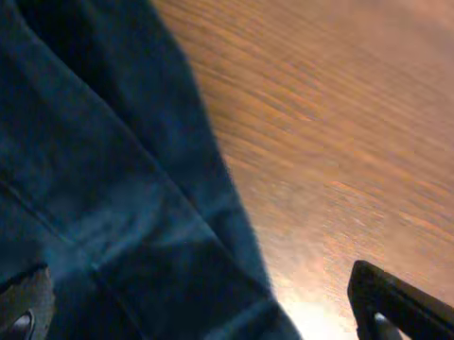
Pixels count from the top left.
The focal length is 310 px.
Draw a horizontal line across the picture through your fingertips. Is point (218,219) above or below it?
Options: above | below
above
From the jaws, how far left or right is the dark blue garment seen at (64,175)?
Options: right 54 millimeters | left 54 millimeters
left 54 millimeters
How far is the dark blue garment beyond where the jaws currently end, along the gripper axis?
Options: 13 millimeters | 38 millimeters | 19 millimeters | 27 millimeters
38 millimeters
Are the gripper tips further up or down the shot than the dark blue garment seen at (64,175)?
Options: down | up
down
